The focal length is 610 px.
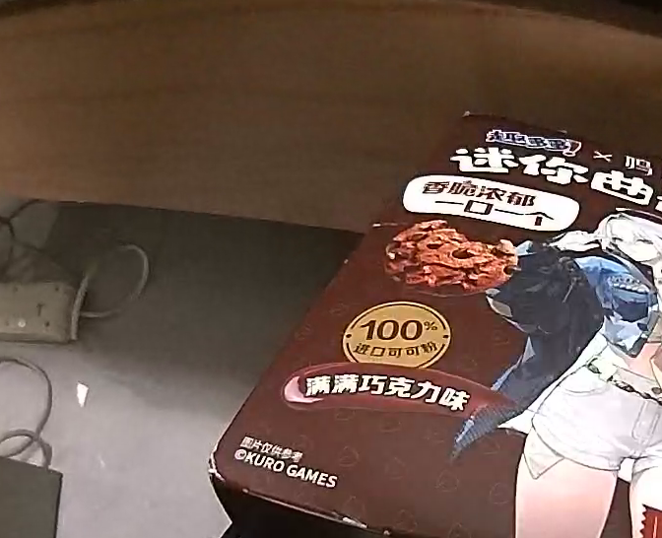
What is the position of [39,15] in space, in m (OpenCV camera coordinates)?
(-0.128, -0.108, 0.219)

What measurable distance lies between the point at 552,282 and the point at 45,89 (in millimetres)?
268

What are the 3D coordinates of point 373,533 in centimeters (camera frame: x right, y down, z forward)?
(0.5, 3.7, 7.9)

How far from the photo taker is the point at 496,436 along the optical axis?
0.09 metres

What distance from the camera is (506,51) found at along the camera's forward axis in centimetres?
18.5

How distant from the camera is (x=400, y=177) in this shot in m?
0.27

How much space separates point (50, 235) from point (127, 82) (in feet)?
1.68

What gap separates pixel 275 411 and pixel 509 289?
5.2 cm

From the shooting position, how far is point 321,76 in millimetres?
225

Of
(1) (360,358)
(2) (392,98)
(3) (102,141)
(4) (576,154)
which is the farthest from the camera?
(3) (102,141)

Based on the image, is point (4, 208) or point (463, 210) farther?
point (4, 208)

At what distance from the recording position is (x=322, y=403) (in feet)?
0.32

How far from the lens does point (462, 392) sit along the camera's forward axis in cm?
9.6

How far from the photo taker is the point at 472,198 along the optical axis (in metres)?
0.14

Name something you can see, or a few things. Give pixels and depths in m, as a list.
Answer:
- brown cookie box (514, 364): 0.099 m

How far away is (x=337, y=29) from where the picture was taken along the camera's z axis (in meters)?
0.20

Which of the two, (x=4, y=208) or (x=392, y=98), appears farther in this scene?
(x=4, y=208)

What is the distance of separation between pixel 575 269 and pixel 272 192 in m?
0.22
